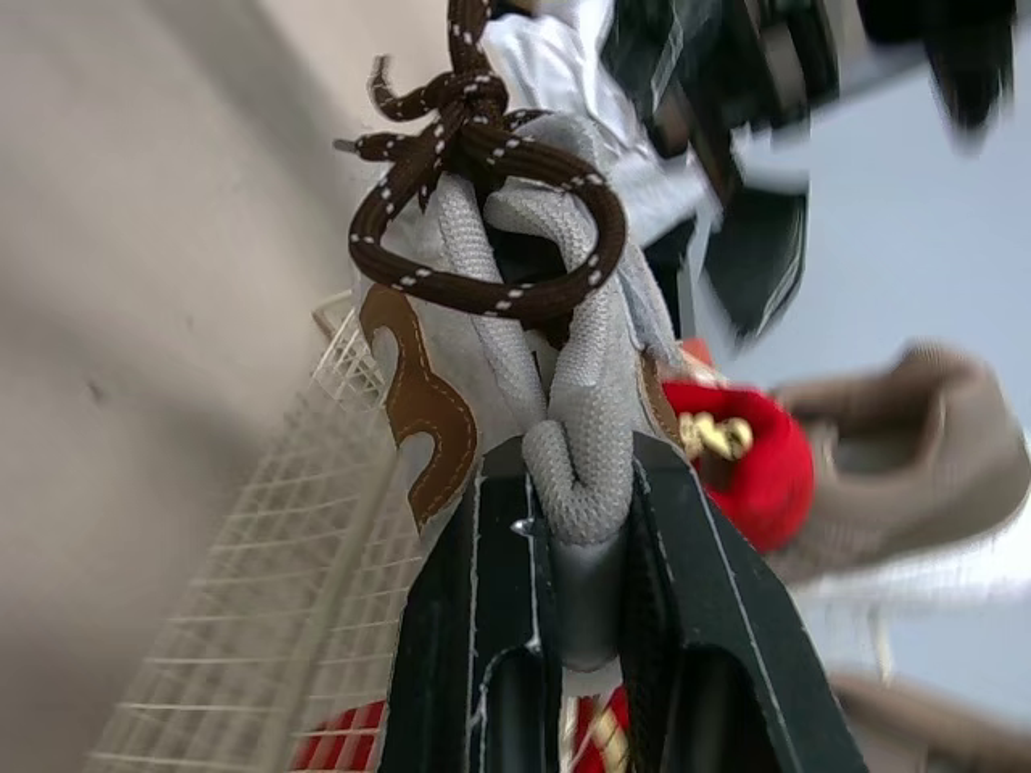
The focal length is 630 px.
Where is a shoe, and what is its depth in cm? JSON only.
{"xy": [922, 466], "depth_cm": 24.9}
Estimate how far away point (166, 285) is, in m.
0.25
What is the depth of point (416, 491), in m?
0.11
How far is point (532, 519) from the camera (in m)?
0.07
